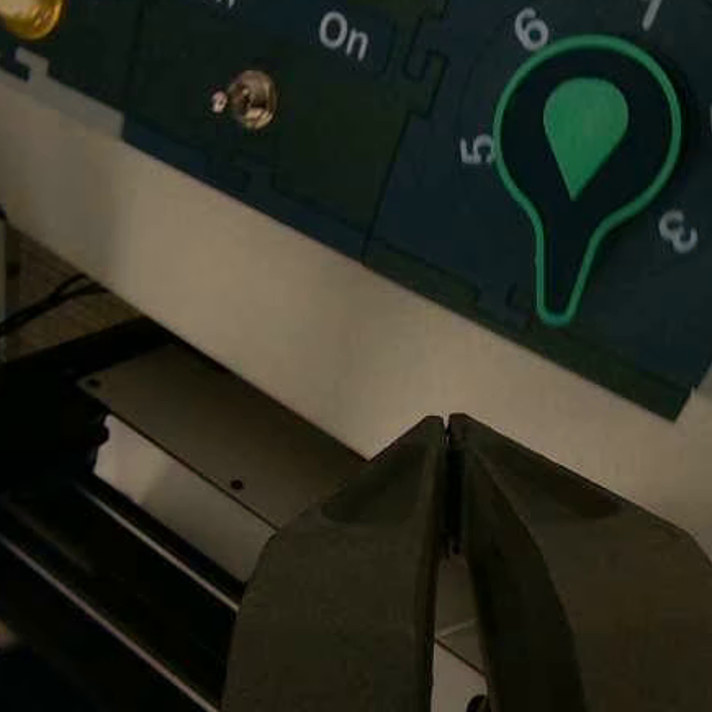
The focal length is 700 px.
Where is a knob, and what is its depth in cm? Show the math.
Position in the image: (588, 138)
Endpoints: (496, 117), (634, 213)
Size in the image = sqrt((634 - 496)^2 + (213 - 117)^2) = 168 px
True size: about 3.9 cm
Depth = focal length * true size / size in the image = 700 * 3.9 / 168 = 16.2 cm
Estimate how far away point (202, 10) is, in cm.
21.2
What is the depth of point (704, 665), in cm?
6.9
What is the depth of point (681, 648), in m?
0.069
